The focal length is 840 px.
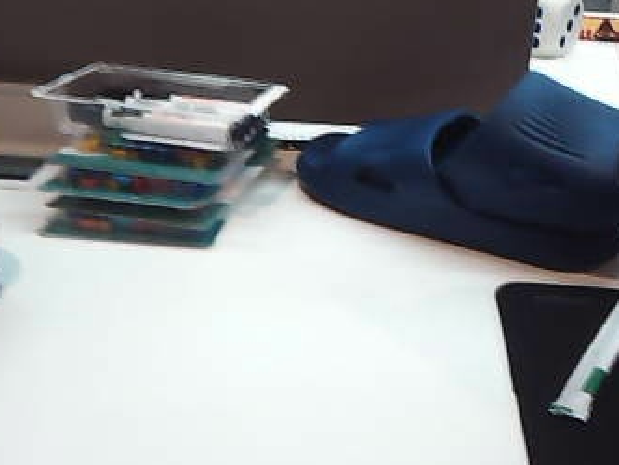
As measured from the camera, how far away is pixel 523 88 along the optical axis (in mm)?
589

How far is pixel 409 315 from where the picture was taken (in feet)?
1.747

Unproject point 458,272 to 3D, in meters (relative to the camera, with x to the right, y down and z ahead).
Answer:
(0.104, 0.028, 0.585)

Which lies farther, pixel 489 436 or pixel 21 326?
pixel 21 326

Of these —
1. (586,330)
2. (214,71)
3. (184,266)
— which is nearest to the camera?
(586,330)

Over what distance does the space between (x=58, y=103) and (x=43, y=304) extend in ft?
0.587

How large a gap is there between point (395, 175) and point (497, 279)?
113 millimetres

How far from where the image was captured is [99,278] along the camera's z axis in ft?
1.876

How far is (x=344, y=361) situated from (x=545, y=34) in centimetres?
77.8

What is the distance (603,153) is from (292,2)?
32.4cm

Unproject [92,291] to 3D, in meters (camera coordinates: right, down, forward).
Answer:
(-0.141, 0.038, 0.556)

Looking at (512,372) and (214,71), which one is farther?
(214,71)

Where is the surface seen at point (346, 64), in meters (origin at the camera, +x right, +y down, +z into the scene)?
(0.034, -0.154, 0.771)

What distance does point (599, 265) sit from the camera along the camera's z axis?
59.1cm

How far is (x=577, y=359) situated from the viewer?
48.5cm

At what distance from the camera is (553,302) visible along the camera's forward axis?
544 mm

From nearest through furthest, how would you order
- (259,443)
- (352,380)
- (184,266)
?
(259,443) → (352,380) → (184,266)

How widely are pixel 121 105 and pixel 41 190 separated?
107 mm

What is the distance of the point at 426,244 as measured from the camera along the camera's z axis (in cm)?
62.3

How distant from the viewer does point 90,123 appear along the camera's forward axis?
2.150ft

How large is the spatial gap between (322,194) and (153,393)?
0.889 ft

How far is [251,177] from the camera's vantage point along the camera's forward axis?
2.290ft

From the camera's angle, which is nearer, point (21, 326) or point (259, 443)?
point (259, 443)
